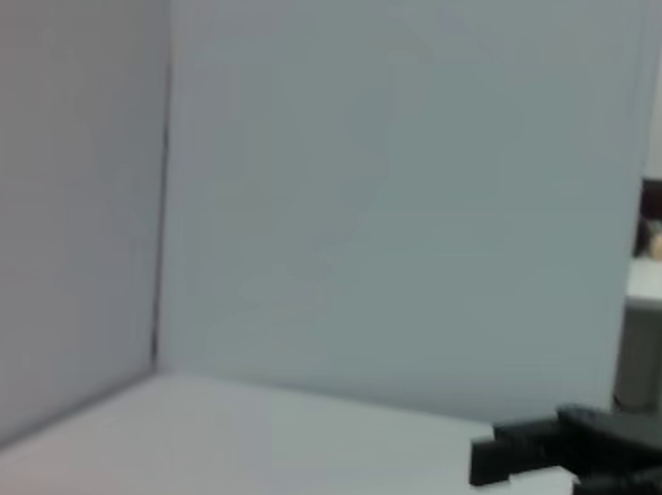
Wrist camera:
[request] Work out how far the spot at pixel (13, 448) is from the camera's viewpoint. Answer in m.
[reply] The camera is 0.776 m from the spot at pixel (13, 448).
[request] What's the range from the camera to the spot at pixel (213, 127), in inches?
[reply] 36.9 in or so.
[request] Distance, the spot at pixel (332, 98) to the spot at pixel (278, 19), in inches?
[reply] My estimate is 3.1 in.
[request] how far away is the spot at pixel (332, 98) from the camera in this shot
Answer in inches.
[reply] It's roughly 35.6 in from the lens.
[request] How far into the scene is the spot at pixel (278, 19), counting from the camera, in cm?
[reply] The spot at pixel (278, 19) sits about 90.4 cm away.
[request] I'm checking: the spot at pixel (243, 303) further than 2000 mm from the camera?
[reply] no
